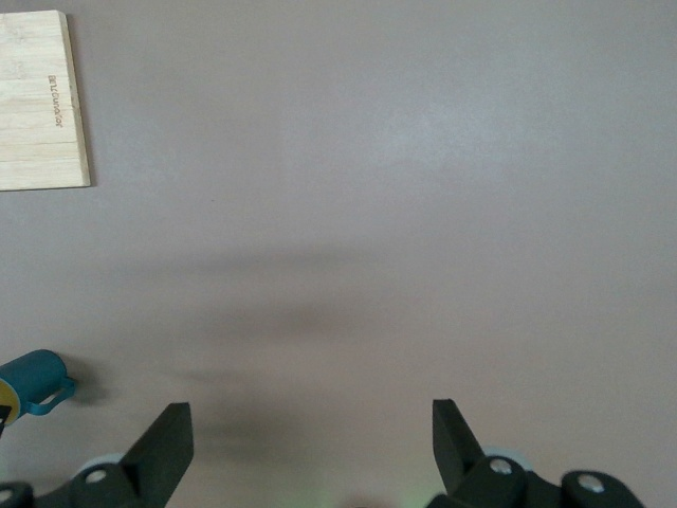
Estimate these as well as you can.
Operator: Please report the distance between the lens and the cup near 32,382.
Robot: Close to 23.2 inches.
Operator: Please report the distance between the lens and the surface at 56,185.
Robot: Close to 23.6 inches.
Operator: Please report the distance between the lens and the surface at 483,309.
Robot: Close to 23.9 inches.
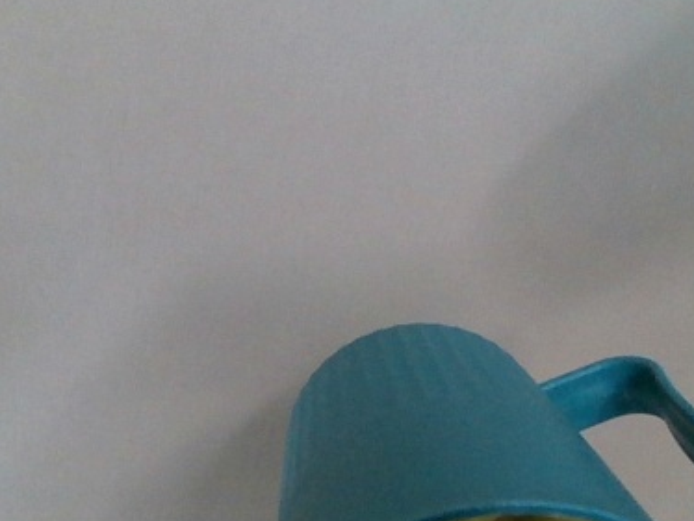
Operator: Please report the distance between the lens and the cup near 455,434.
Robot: Close to 6.2 inches.
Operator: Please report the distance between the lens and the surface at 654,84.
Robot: Close to 12.8 inches.
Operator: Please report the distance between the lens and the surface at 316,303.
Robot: Close to 13.8 inches.
